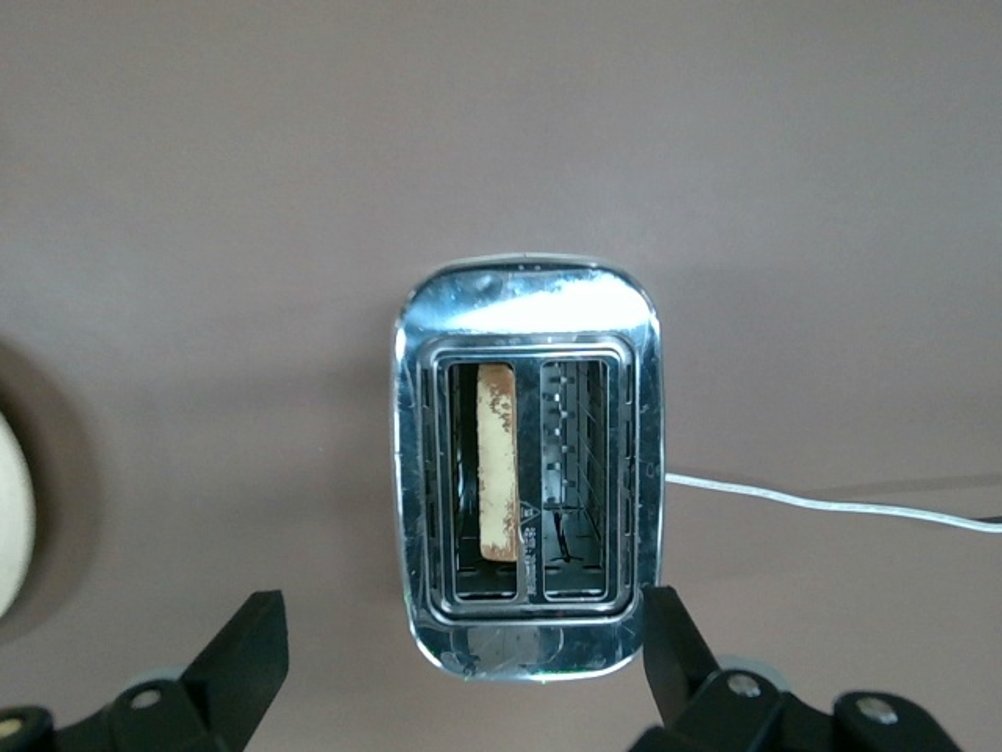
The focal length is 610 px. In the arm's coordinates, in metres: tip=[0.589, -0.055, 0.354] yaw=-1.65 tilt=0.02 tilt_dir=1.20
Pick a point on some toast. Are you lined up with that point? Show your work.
Toast: pixel (497, 464)
Spot straight below the gripper: (489, 452)
Gap right in the image ≈ 0.005 m
Gap up in the image ≈ -0.007 m
Image right, in the arm's axes = (cos(yaw), sin(yaw)) = (cos(-1.65), sin(-1.65)) = (-0.079, -0.997)
Image up, in the arm's axes = (-sin(yaw), cos(yaw)) = (0.997, -0.079)
Move = gap right × image right + gap up × image up = 0.005 × (-0.079, -0.997) + (-0.007) × (0.997, -0.079) = (-0.007, -0.004) m
New position = tip + move = (0.589, -0.055) + (-0.007, -0.004) = (0.582, -0.059) m
Distance to move = √((-0.007)² + (-0.004)²) = 0.008 m
Lined up (within 0.02 m)? 0.008 < 0.02, so yes
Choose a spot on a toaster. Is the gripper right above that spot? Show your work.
Toaster: pixel (528, 314)
Spot straight below the gripper: (489, 452)
Gap right in the image ≈ 0.022 m
Gap up in the image ≈ 0.076 m
Image right, in the arm's axes = (cos(yaw), sin(yaw)) = (cos(-1.65), sin(-1.65)) = (-0.079, -0.997)
Image up, in the arm's axes = (-sin(yaw), cos(yaw)) = (0.997, -0.079)
Move = gap right × image right + gap up × image up = 0.022 × (-0.079, -0.997) + 0.076 × (0.997, -0.079) = (0.074, -0.028) m
New position = tip + move = (0.589, -0.055) + (0.074, -0.028) = (0.663, -0.083) m
Distance to move = √(0.074² + (-0.028)²) = 0.079 m
Lined up (within 0.02 m)? 0.079 ≥ 0.02, so no
